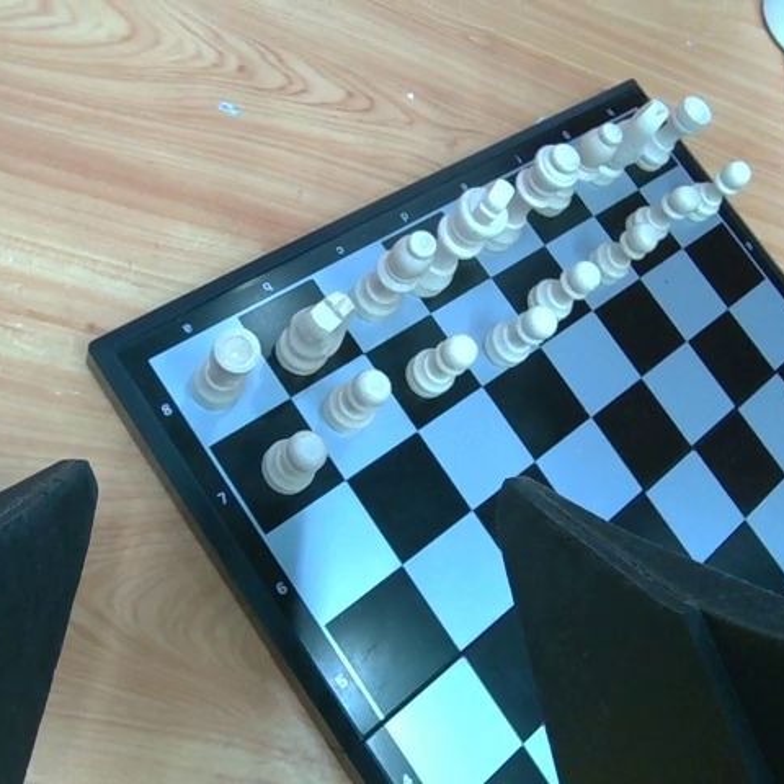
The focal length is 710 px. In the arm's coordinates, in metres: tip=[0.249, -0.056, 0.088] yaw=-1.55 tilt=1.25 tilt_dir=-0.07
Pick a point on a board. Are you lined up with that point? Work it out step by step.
Board: at (690, 412)
Going straight down, the gripper lands at: (236, 537)
Error right in the image ≈ 0.173 m
Error up in the image ≈ 0.059 m
Image right, in the arm's axes = (cos(yaw), sin(yaw)) = (cos(-1.55), sin(-1.55)) = (0.021, -1.000)
Image up, in the arm's axes = (-sin(yaw), cos(yaw)) = (1.000, 0.021)
Move = error right × image right + error up × image up = 0.173 × (0.021, -1.000) + 0.059 × (1.000, 0.021) = (0.063, -0.172) m
New position = tip + move = (0.249, -0.056) + (0.063, -0.172) = (0.312, -0.228) m
Length of the move = √(0.063² + (-0.172)²) = 0.183 m
Lined up (within 0.02 m)? 0.183 ≥ 0.02, so no
